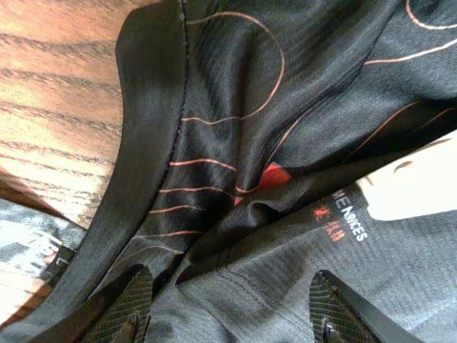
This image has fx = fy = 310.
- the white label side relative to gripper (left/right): Right
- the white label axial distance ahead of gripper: 10 millimeters
